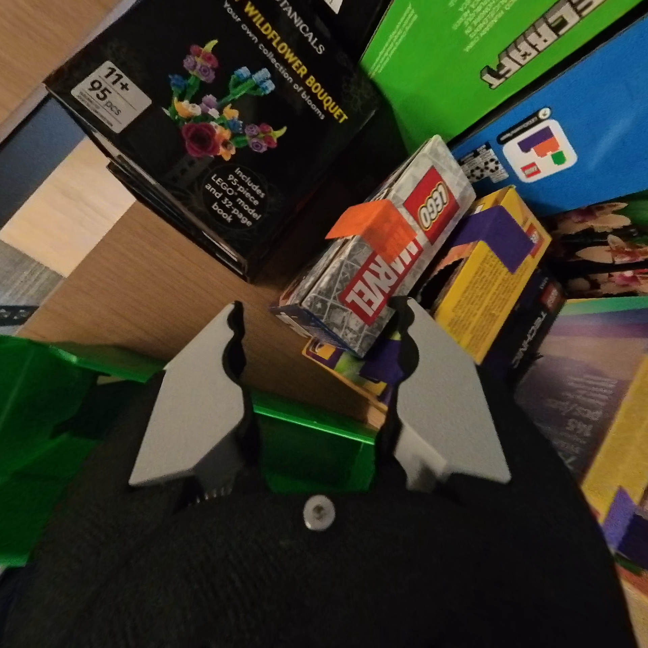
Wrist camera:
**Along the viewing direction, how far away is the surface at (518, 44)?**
approximately 4.6 in

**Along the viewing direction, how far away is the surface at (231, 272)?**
approximately 10.1 in

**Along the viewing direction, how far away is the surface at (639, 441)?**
approximately 5.4 in

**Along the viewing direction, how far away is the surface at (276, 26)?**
approximately 5.8 in

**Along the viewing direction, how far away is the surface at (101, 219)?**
approximately 27.3 in

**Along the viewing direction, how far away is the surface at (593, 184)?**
approximately 5.9 in

